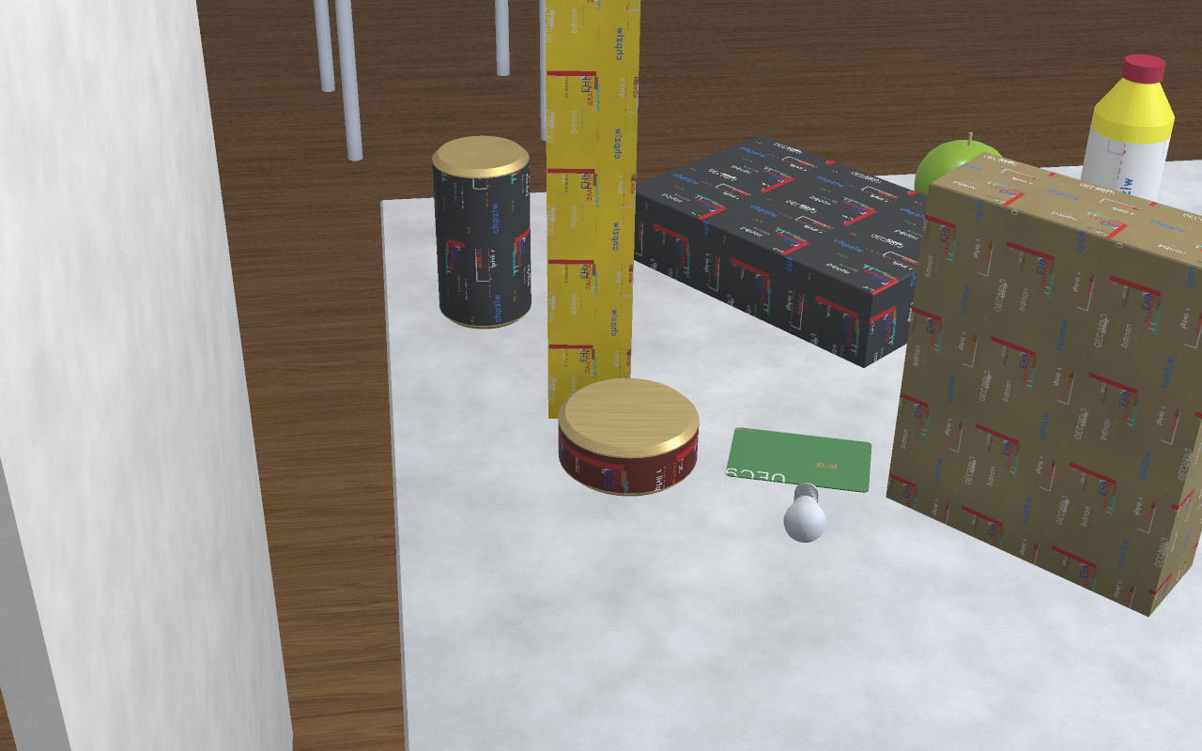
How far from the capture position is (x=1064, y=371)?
0.763 meters

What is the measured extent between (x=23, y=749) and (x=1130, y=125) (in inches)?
35.56

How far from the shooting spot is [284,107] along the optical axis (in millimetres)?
3046

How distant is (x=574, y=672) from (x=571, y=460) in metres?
0.165

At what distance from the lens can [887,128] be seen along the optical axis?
9.808 feet

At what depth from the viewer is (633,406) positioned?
35.26 inches

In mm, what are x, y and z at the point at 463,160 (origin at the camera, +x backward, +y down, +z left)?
(-993, -144, 92)

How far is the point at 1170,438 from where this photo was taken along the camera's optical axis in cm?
73.8

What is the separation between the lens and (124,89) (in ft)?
2.628

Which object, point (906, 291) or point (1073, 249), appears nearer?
point (1073, 249)

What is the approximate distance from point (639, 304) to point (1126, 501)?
412 mm

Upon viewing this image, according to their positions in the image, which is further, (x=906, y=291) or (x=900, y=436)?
(x=906, y=291)

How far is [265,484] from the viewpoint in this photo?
1.914 m

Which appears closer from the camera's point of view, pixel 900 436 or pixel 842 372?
pixel 900 436

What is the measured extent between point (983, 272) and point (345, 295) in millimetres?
1698

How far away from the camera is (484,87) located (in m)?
3.158

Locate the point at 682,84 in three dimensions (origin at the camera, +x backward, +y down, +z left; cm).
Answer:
(-318.7, -62.6, -17.5)
